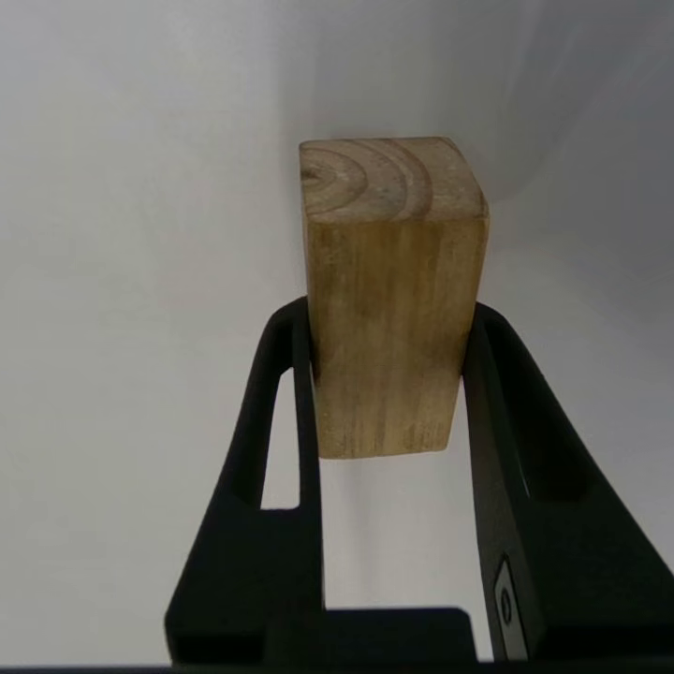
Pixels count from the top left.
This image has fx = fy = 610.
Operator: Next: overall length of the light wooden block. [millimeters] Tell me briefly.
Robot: Probably 63 mm.
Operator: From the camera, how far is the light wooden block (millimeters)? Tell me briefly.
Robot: About 100 mm from the camera.
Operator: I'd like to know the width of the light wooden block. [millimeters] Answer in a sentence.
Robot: I'd say 29 mm.
